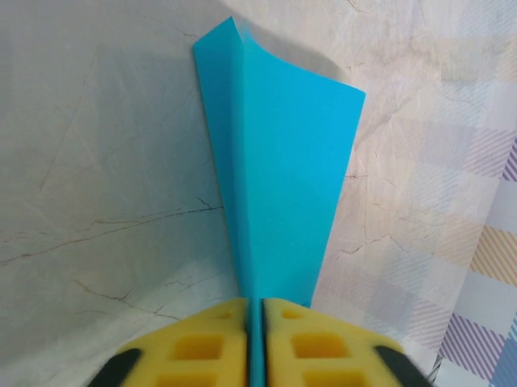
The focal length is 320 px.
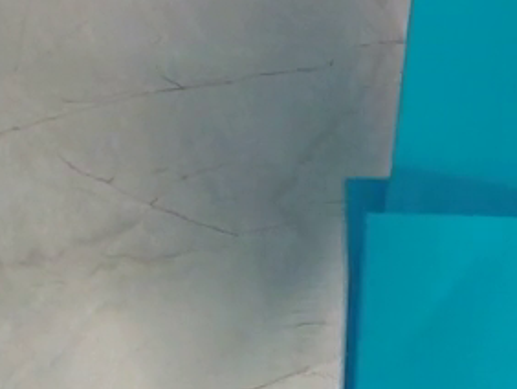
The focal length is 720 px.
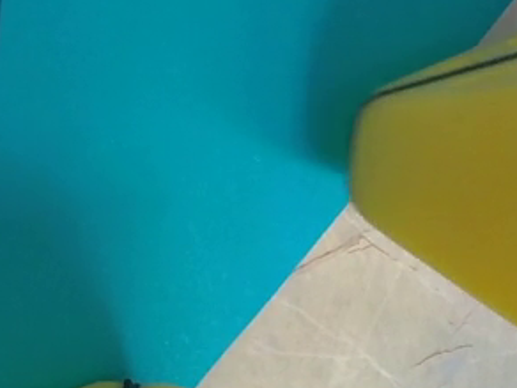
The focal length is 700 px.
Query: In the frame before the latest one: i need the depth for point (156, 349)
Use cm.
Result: 21.8 cm
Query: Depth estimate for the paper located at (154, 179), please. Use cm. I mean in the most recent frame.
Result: 8.8 cm
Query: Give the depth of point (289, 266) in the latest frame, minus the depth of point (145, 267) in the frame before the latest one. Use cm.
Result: -11.0 cm
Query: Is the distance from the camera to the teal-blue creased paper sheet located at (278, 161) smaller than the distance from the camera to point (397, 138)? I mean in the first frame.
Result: Yep
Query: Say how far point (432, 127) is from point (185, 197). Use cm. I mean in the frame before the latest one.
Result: 10.3 cm
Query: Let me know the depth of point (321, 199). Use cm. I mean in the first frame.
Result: 14.8 cm
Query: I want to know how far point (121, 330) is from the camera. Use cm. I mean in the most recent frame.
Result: 9.0 cm
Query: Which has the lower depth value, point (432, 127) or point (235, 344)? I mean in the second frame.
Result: Point (432, 127)
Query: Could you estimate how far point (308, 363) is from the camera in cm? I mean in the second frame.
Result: 24.1 cm
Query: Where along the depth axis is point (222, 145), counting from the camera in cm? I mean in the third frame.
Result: 9.4 cm
